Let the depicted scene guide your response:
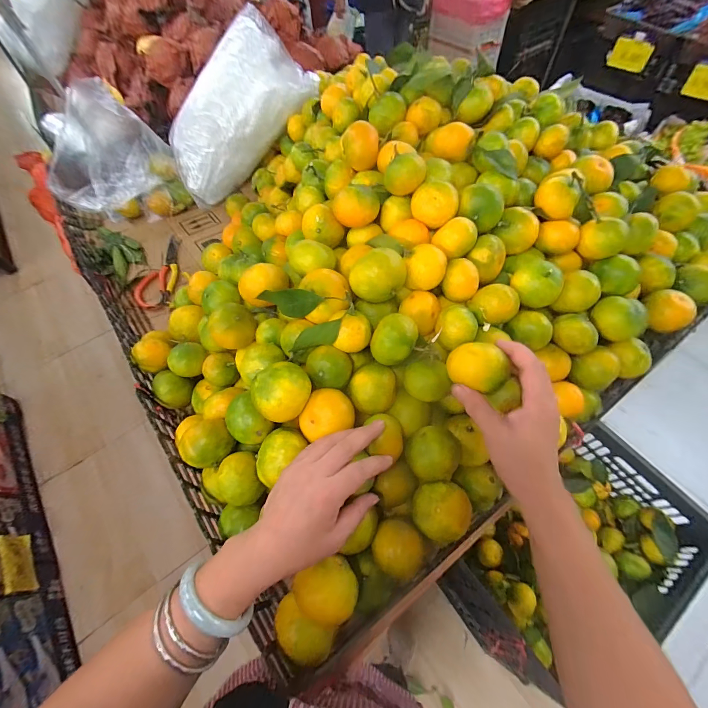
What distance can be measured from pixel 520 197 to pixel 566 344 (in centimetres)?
21.5

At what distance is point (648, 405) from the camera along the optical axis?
175.9 centimetres

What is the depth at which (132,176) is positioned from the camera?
697 millimetres

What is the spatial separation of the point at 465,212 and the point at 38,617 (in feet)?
5.50

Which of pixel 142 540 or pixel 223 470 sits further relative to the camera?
pixel 142 540

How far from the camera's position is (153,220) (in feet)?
2.54

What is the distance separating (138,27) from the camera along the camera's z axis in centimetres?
100.0

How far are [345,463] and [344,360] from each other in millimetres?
117

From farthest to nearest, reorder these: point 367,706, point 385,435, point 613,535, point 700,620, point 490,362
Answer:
1. point 700,620
2. point 613,535
3. point 367,706
4. point 385,435
5. point 490,362

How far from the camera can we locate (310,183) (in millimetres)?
512

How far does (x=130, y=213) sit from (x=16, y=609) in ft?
4.15

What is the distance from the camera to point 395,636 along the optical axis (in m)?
1.05

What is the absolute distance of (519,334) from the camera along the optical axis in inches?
15.51

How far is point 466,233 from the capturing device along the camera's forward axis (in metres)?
0.39

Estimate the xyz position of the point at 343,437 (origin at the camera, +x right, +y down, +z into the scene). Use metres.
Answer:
(-0.009, 0.078, 0.314)

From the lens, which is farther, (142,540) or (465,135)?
(142,540)

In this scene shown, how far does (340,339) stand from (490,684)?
4.238 ft

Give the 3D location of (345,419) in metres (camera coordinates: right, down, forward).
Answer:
(-0.009, 0.070, 0.356)

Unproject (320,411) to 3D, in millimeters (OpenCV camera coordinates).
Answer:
(-35, 61, 352)

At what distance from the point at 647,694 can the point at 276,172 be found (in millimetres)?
818

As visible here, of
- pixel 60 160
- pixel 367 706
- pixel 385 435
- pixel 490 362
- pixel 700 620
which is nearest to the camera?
pixel 490 362

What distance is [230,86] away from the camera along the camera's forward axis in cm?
67.7

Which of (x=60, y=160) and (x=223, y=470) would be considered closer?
(x=223, y=470)
